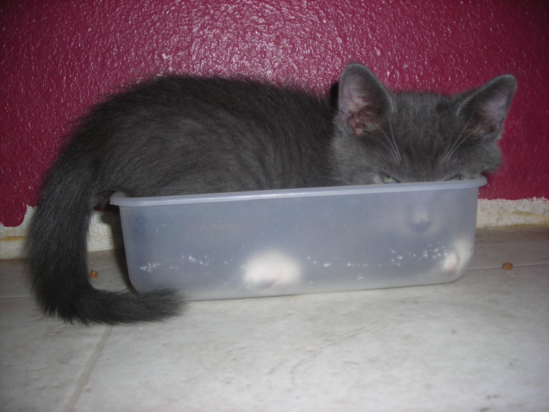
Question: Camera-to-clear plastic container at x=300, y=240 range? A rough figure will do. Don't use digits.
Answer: Three hundred five millimetres

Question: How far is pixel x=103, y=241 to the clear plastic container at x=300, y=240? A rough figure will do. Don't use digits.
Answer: One hundred eighty-eight millimetres

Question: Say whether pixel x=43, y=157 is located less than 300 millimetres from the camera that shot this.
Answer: No

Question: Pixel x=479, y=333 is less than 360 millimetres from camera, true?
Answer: Yes

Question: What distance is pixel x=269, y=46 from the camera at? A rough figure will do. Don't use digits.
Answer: Four hundred twelve millimetres

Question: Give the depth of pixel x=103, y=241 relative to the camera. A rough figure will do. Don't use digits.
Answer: Four hundred twenty-nine millimetres

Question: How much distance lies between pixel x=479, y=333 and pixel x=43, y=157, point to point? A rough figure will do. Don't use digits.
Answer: Three hundred six millimetres

